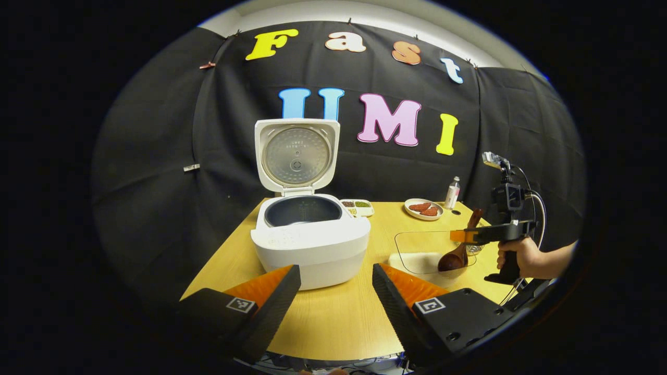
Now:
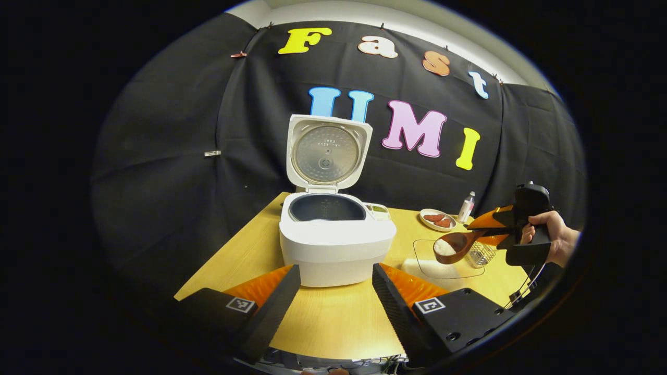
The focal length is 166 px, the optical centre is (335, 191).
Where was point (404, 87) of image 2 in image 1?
[375, 79]
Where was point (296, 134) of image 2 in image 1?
[263, 139]
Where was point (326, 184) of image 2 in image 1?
[301, 186]
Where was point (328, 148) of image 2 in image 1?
[297, 149]
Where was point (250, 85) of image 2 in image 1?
[221, 94]
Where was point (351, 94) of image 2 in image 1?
[321, 92]
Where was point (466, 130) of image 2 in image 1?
[443, 116]
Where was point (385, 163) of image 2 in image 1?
[363, 158]
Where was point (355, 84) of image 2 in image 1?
[324, 82]
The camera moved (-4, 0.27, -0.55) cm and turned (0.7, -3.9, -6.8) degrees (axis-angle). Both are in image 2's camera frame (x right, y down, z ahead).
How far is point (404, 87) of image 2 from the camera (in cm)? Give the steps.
In image 1: (375, 79)
Lens distortion: too large to triangulate
Depth ≈ 63.3 cm
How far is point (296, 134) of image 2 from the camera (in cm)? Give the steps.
In image 1: (263, 139)
Lens distortion: too large to triangulate
Depth ≈ 42.5 cm
